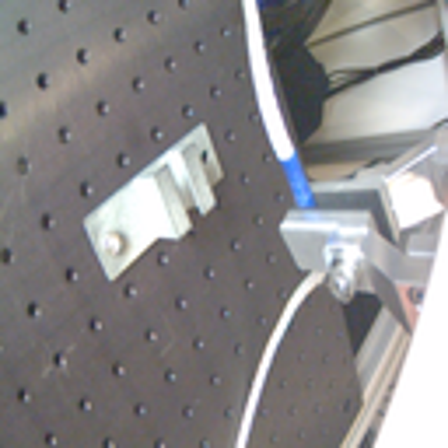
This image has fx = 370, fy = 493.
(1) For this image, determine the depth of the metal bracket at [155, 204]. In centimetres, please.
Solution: 19.6 centimetres
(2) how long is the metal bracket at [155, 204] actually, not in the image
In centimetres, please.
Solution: 8.8 centimetres
